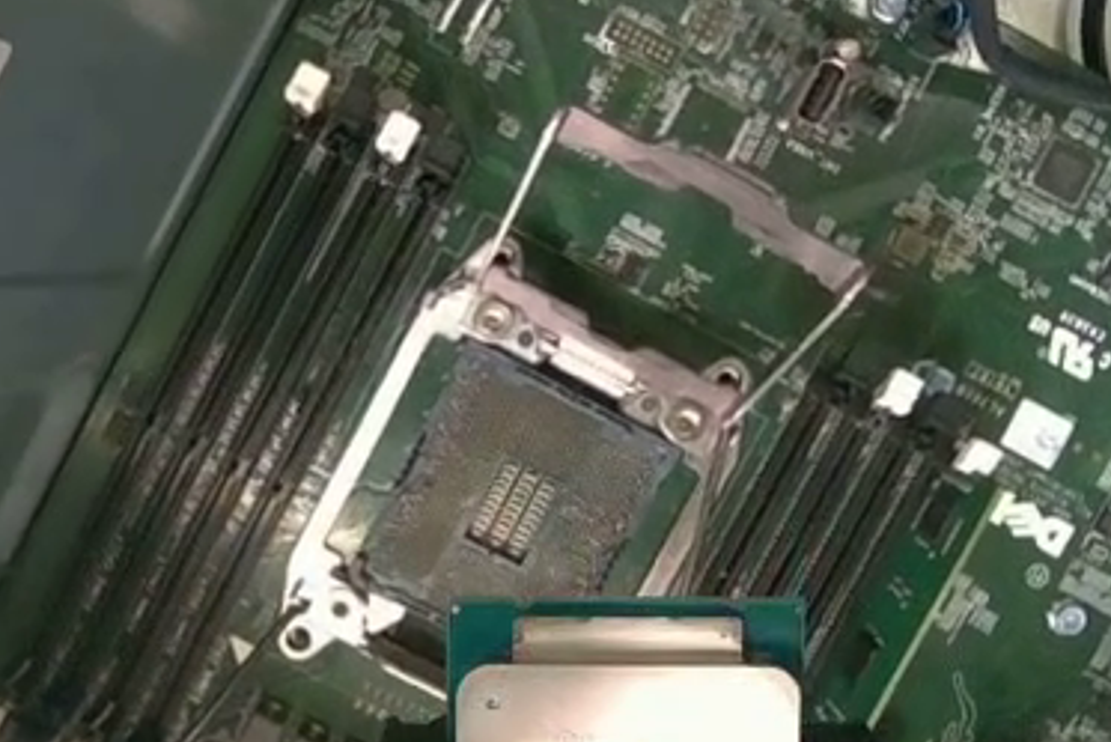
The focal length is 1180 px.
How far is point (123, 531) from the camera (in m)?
0.26
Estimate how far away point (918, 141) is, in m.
0.26
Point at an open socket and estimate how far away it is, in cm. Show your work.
Position in the image: (516, 484)
Edge pixels: (401, 343), (696, 529)
Span in pixels = sqrt((696 - 401)^2 + (529 - 343)^2) = 349 px
True span ≈ 7.6 cm
Distance = focal length * true span / span in pixels = 1180 * 7.6 / 349 = 25.7 cm
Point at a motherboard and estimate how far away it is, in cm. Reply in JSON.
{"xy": [1097, 272], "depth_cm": 26.0}
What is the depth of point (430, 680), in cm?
25.3
